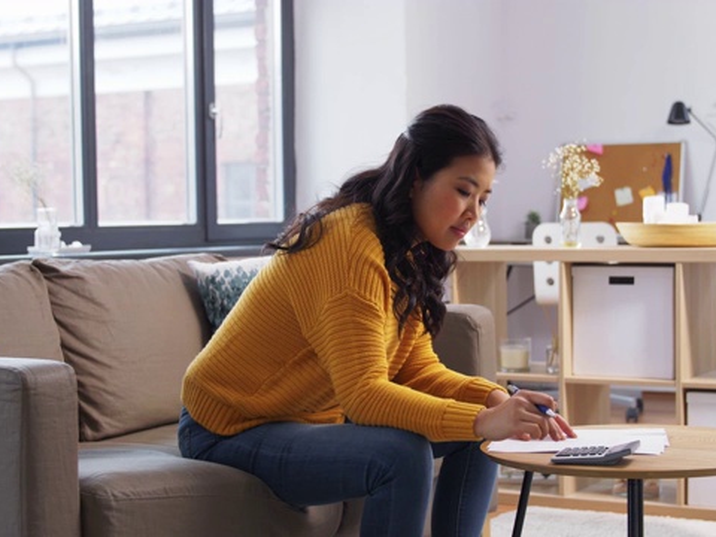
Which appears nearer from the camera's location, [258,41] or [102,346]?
[102,346]

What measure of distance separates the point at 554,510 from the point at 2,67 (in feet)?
7.15

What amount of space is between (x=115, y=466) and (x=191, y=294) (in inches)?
37.2

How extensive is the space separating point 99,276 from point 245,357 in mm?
851

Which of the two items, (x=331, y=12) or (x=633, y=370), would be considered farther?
(x=331, y=12)

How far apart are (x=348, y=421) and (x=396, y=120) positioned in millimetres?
2660

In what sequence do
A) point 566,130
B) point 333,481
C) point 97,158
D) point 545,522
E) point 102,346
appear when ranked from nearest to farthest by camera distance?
point 333,481
point 102,346
point 545,522
point 97,158
point 566,130

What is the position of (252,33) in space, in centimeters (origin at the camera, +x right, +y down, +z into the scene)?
(-42, -93, 516)

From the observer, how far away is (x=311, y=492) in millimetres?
2180

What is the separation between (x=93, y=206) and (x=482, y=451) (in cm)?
239

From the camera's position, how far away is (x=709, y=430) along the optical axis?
7.82 feet

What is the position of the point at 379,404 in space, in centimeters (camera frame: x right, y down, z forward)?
(3, 22, 207)

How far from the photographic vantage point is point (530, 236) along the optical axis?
20.6 ft

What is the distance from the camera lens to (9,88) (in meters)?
4.14

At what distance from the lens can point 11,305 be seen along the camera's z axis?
2715mm

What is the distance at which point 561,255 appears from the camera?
3835 millimetres

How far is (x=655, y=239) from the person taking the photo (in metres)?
3.74

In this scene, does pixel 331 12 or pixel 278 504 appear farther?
pixel 331 12

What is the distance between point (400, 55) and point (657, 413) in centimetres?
205

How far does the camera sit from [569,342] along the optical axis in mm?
3906

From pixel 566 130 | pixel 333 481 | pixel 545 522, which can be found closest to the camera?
pixel 333 481

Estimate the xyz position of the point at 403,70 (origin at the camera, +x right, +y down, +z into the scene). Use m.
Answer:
(0.18, -0.77, 5.08)

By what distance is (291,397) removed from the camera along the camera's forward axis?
2.25 meters
